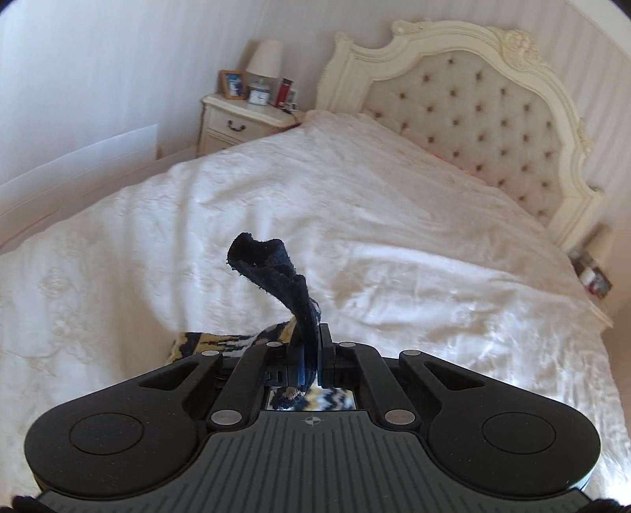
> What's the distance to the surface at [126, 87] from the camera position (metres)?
approximately 0.869 m
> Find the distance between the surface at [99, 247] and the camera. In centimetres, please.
approximately 35.3 cm
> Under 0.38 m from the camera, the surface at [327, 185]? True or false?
false
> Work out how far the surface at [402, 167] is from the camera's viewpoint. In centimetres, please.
approximately 105.2 cm
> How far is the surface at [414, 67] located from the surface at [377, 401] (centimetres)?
approximately 158.6 cm
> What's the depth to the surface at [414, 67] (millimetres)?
approximately 1176 mm
